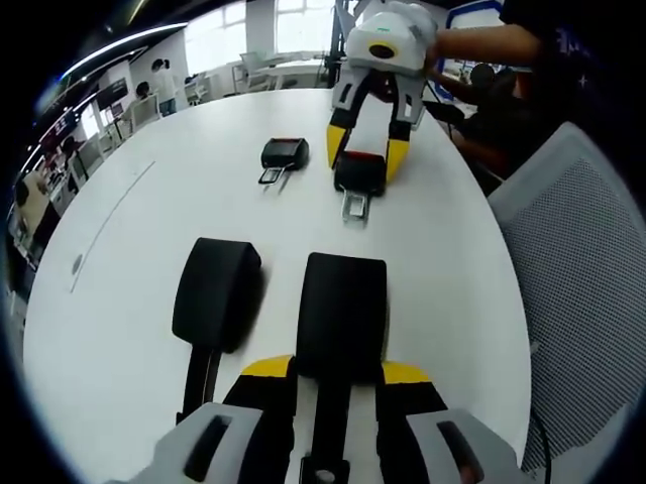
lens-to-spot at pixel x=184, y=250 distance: 16.8 cm.
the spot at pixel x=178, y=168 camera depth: 25.0 cm.
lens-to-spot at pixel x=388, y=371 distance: 9.1 cm.
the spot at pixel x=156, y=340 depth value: 12.1 cm.
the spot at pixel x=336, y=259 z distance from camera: 12.8 cm.
